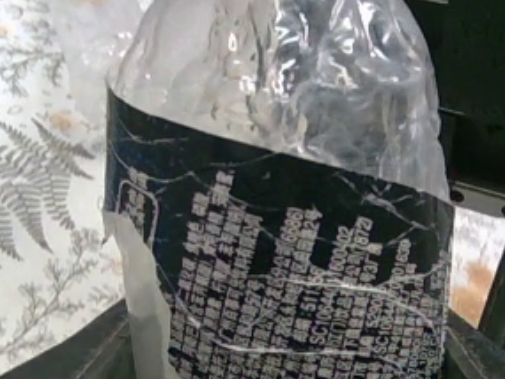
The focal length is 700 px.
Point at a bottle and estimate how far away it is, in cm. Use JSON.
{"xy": [280, 211], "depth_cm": 8.8}
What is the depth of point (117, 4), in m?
0.58
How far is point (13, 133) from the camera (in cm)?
44.2
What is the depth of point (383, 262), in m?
0.09
